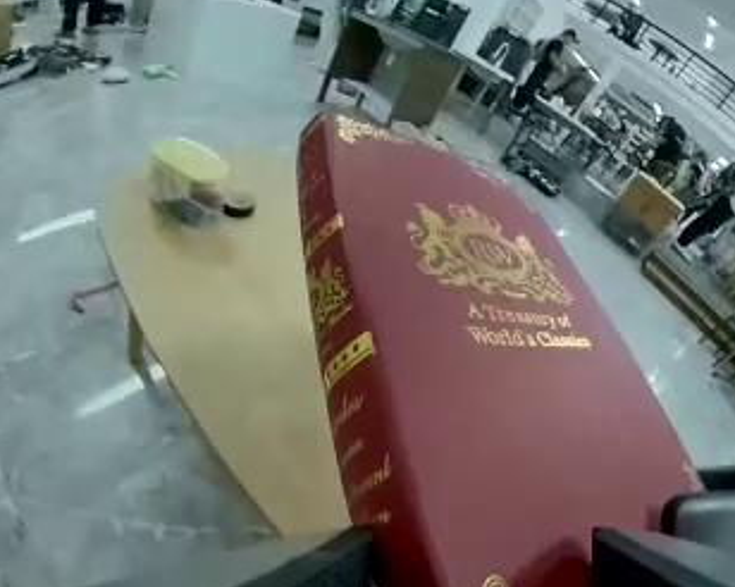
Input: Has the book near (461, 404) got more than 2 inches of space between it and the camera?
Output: yes
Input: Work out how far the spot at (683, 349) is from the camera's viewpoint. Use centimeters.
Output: 192.9
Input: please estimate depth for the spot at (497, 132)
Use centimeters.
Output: 426.1
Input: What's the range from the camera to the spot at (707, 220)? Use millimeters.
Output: 3114
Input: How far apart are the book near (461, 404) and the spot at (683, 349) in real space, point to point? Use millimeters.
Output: 2909
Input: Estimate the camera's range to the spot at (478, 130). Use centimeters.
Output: 415.3
